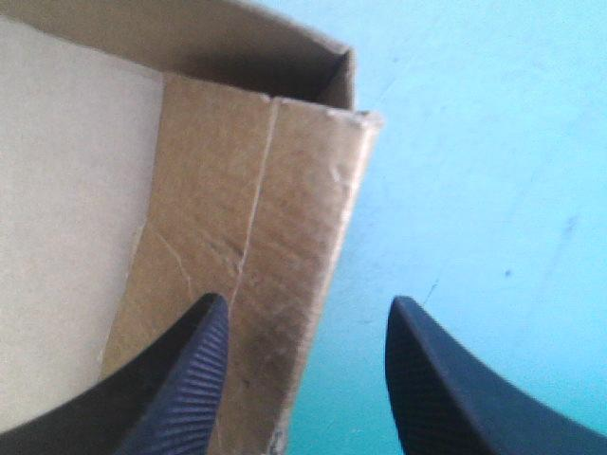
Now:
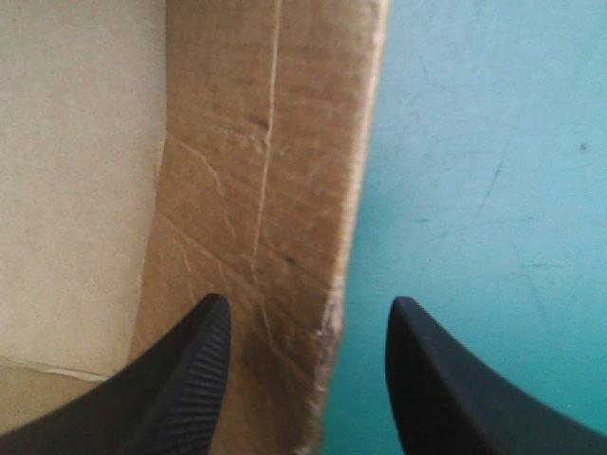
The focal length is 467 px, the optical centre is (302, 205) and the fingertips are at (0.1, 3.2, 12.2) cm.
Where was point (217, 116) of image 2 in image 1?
[197, 226]
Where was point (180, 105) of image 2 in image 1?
[163, 201]
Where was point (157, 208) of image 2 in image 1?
[128, 289]
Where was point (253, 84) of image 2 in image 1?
[234, 213]
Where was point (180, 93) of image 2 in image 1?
[165, 190]
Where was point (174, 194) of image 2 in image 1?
[146, 282]
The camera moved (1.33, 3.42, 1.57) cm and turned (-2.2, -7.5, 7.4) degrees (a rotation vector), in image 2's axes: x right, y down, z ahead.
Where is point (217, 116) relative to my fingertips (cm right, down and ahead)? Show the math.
In image 1: (197, 226)
Lens distortion: small
Without the rotation = (197, 226) rotated by (2.2, 7.5, -7.4) degrees = (262, 217)
Disparity in y = 217 - 116 = 101 px
Pixels from centre = 217 - 205 = 12 px
Depth = (focal length * move down - pixels from centre * move ahead) / disparity = (467 * 3.42 - 12 * 1.57) / 101 = (1597.14 - 18.84) / 101 = 1578.3 / 101 = 15.6 cm
Right of the camera = (x - centre x) * depth / focal length = (217 - 302) * 15.6 / 467 = -2.8 cm
Down from the camera = (y - centre y) * depth / focal length = (116 - 205) * 15.6 / 467 = -3.0 cm
Offset = (right, down, depth) - fingertips = (-2.8, -3.0, 15.6) - (0.1, 3.2, 12.2) = (-2.9, -6.2, 3.4) cm
Would the fingertips close on that exact spot? no
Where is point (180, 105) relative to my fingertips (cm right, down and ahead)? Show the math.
In image 1: (163, 201)
Lens distortion: small
Without the rotation = (163, 201) rotated by (2.2, 7.5, -7.4) degrees = (227, 197)
Disparity in y = 197 - 105 = 92 px
Pixels from centre = 197 - 205 = -8 px
Depth = (focal length * move down - pixels from centre * move ahead) / disparity = (467 * 3.42 - (-8) * 1.57) / 92 = (1597.14 - (-12.56)) / 92 = 1609.7 / 92 = 17.5 cm
Right of the camera = (x - centre x) * depth / focal length = (180 - 302) * 17.5 / 467 = -4.6 cm
Down from the camera = (y - centre y) * depth / focal length = (105 - 205) * 17.5 / 467 = -3.7 cm
Offset = (right, down, depth) - fingertips = (-4.6, -3.7, 17.5) - (0.1, 3.2, 12.2) = (-4.7, -6.9, 5.3) cm
Would the fingertips close on that exact spot? no
